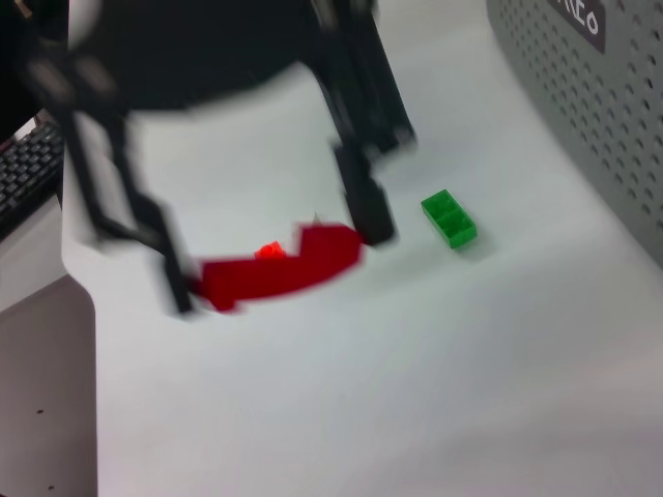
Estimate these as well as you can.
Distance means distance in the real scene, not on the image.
the spot at x=584, y=266 to the spot at x=455, y=374 straight line	8.1 cm
depth at the spot at x=282, y=393	30.7 cm
foreground pick, the spot at x=455, y=374 vs the spot at x=647, y=149	the spot at x=647, y=149
sensor-to-spot at x=584, y=266 distance	30.0 cm
